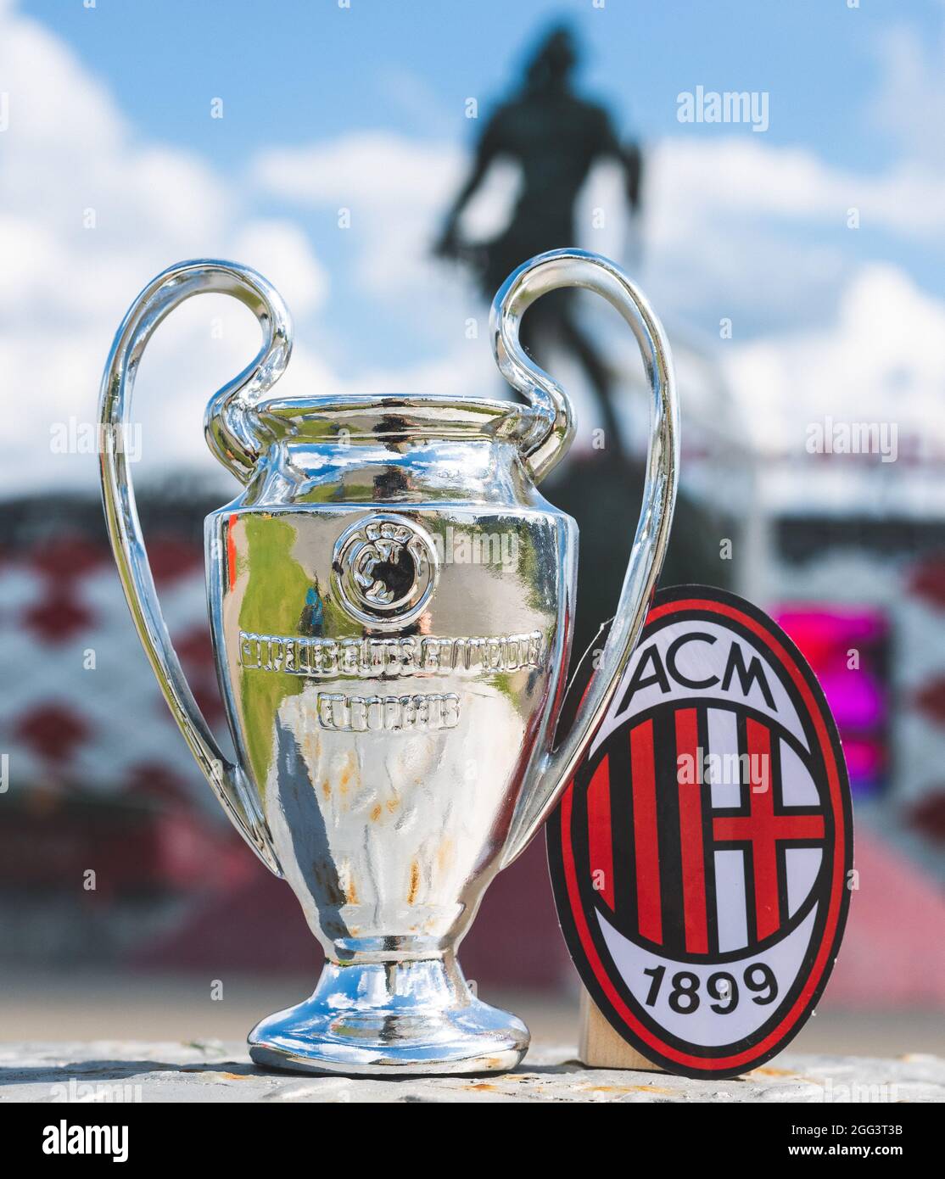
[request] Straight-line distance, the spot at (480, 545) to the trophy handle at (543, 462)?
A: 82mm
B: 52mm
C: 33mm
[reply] C
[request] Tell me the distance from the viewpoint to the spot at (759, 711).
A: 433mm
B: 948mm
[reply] A
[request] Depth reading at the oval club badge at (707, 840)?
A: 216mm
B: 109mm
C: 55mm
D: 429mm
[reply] D
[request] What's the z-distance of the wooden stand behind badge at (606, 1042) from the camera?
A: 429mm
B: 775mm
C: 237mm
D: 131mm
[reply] A
